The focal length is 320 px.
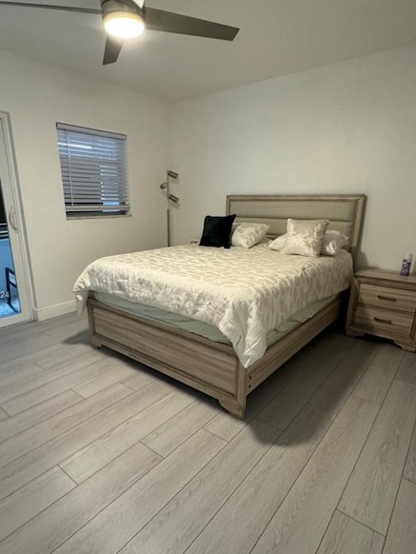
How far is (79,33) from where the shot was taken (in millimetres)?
2543

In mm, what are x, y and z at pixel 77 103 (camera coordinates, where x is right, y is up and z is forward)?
(-1400, 1827, 3443)

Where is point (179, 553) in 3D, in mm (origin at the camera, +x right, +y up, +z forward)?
(-111, -1044, 1138)

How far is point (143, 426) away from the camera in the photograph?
1785 mm

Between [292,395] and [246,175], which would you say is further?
[246,175]

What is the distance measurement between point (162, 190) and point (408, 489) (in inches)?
163

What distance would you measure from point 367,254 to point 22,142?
355cm

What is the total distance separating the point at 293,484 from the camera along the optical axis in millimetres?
1459

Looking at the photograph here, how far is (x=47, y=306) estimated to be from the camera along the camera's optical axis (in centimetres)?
345

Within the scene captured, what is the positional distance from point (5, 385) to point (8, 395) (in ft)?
0.50

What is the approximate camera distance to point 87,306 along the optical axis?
272cm

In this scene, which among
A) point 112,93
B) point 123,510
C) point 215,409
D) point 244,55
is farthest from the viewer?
point 112,93

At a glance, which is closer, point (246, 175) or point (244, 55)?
point (244, 55)

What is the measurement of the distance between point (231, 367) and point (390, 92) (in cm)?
281

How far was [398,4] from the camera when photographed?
2281mm

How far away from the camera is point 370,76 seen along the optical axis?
306 centimetres

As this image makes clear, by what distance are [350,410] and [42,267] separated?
3.14 m

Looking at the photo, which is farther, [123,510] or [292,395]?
[292,395]

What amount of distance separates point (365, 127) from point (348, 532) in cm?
319

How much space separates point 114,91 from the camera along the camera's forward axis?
378 cm

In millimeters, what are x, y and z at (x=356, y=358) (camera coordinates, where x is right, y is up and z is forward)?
(1207, -682, 2668)

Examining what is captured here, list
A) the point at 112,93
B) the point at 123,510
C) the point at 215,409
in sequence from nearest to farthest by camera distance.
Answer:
the point at 123,510 < the point at 215,409 < the point at 112,93

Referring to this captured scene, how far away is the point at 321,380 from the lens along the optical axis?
2.33m
